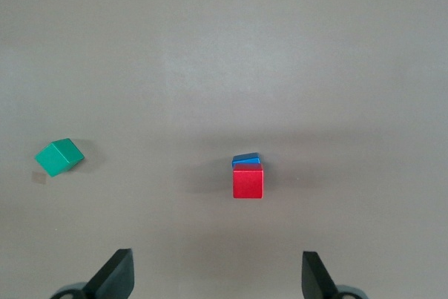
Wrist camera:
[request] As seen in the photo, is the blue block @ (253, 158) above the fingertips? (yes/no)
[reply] yes
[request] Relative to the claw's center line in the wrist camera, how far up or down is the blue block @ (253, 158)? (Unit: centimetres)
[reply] up: 0.8
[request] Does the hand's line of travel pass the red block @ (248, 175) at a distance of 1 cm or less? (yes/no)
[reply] no
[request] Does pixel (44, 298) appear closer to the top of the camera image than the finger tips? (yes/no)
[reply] no
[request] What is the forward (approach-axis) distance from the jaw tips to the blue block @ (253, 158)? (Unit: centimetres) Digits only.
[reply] 35.9
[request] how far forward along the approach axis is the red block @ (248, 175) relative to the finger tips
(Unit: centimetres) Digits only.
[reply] 30.2
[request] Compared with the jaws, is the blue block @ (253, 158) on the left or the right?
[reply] right
